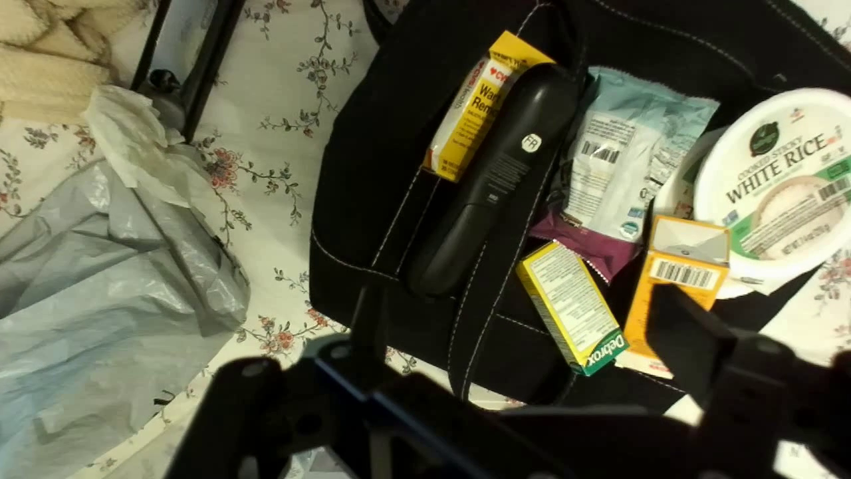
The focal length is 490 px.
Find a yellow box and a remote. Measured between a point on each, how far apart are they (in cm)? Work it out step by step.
Yellow box: at (469, 112), depth ≈ 34.1 cm
Remote: at (495, 173), depth ≈ 33.8 cm
Offset in the image plane ≈ 4.7 cm
Depth offset = 34.1 - 33.8 = 0.3 cm
Straight-line distance = √(offset in the image plane² + depth offset²) = √(4.7² + 0.3²) = 4.7 cm
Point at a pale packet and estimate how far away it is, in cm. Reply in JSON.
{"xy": [618, 153], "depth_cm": 32.8}
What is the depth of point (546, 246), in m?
0.38
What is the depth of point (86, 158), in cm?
45.7
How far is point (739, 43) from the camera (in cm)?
36.2
